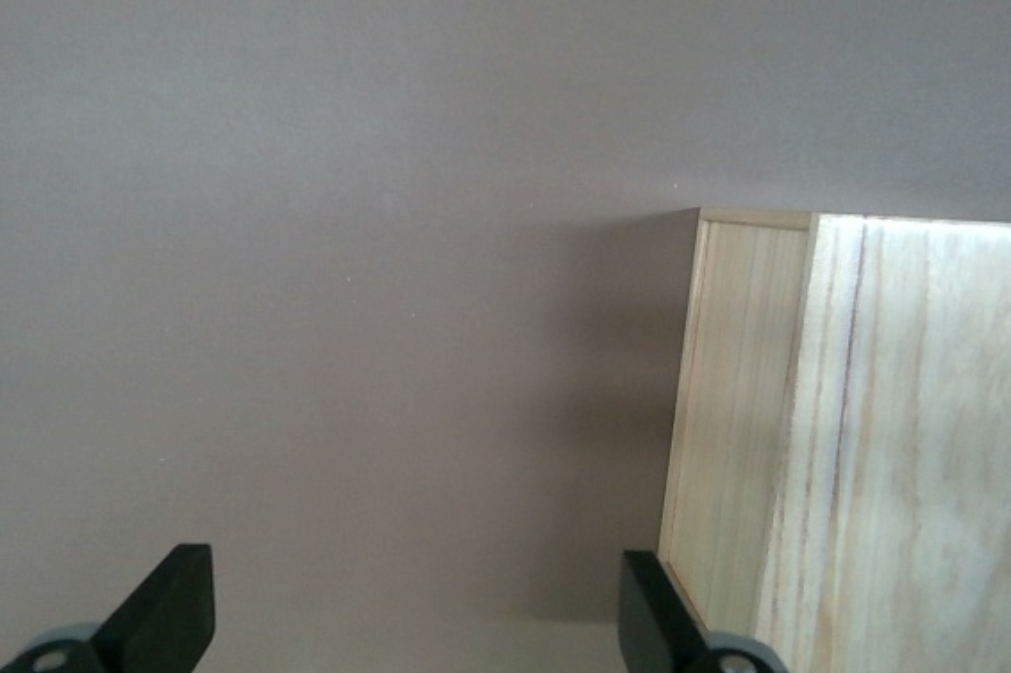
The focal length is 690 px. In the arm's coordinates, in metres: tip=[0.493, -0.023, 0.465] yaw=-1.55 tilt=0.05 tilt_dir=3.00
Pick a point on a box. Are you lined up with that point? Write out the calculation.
Box: pixel (885, 465)
Going straight down, the gripper lands at: (454, 323)
Offset right in the image ≈ 0.275 m
Offset up in the image ≈ -0.065 m
Image right, in the arm's axes = (cos(yaw), sin(yaw)) = (cos(-1.55), sin(-1.55)) = (0.021, -1.000)
Image up, in the arm's axes = (-sin(yaw), cos(yaw)) = (1.000, 0.021)
Move = offset right × image right + offset up × image up = 0.275 × (0.021, -1.000) + (-0.065) × (1.000, 0.021) = (-0.059, -0.276) m
New position = tip + move = (0.493, -0.023) + (-0.059, -0.276) = (0.434, -0.299) m
Length of the move = √((-0.059)² + (-0.276)²) = 0.282 m
Lined up (within 0.02 m)? 0.282 ≥ 0.02, so no
